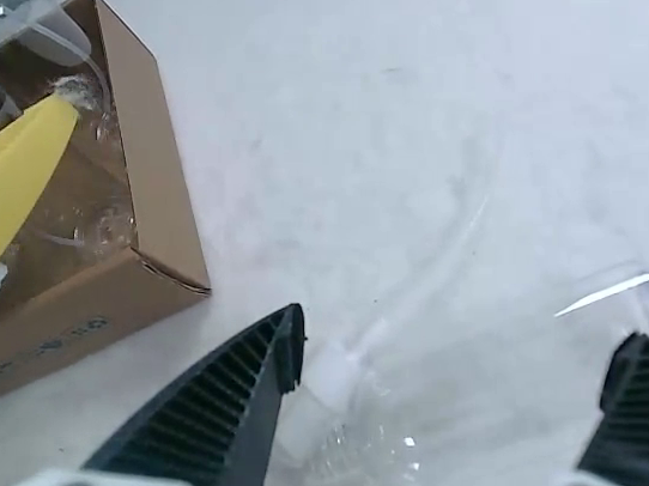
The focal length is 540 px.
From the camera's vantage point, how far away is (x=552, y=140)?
214 mm

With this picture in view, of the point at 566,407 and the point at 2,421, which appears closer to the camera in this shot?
the point at 566,407

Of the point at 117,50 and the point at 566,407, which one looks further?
the point at 117,50

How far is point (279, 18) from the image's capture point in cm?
29.1

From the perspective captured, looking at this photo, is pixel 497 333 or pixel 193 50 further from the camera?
pixel 193 50

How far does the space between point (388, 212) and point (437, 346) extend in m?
0.06

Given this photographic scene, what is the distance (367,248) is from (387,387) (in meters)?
0.06

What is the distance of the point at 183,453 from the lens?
8.7 cm

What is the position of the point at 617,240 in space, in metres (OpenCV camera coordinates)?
(0.104, -0.001, 0.192)

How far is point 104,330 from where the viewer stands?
0.23 m

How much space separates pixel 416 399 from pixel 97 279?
122 millimetres

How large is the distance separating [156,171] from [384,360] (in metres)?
0.13

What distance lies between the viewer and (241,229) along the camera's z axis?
0.810 ft

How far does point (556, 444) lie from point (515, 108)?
132 millimetres

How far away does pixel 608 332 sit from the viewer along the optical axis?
0.18 metres

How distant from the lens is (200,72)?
295 millimetres

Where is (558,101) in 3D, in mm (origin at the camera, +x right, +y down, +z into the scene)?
(95, -58, 220)

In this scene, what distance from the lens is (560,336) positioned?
0.19 m

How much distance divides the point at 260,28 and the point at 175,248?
5.51 inches

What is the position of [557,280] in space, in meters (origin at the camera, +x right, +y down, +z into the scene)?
(0.084, 0.014, 0.193)

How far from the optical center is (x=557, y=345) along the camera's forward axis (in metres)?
0.18
